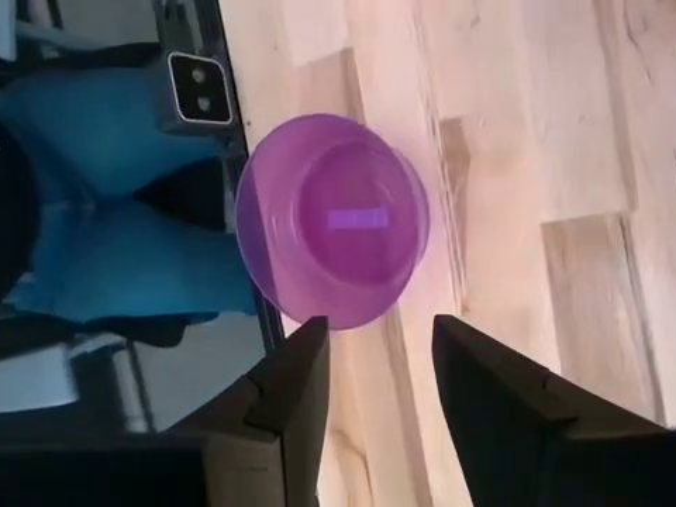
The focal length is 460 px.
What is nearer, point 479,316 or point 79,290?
point 479,316

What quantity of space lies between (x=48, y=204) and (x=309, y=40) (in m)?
0.60

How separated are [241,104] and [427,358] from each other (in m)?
0.21

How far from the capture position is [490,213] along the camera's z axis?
0.817 ft

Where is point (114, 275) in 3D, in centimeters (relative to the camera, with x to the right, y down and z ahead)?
(-35.2, 3.5, 72.3)

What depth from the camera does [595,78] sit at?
0.21 meters

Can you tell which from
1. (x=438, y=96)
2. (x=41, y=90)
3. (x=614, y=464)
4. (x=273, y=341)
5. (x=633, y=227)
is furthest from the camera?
(x=41, y=90)

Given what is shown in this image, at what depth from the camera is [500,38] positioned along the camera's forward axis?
0.759 ft

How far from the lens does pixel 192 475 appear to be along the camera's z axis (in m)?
0.04

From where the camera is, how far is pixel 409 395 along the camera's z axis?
295 millimetres

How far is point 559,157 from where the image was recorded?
0.23 metres

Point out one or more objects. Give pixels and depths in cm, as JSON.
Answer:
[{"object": "purple bowl", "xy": [334, 223], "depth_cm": 30.0}]

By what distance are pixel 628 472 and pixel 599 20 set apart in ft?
0.75

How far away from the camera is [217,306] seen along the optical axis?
742 millimetres

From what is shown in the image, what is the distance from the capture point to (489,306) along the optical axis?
0.845 feet

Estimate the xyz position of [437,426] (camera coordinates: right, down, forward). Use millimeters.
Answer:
(63, 110, 288)

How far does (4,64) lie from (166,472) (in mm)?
856

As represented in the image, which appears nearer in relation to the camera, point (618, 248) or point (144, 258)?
point (618, 248)
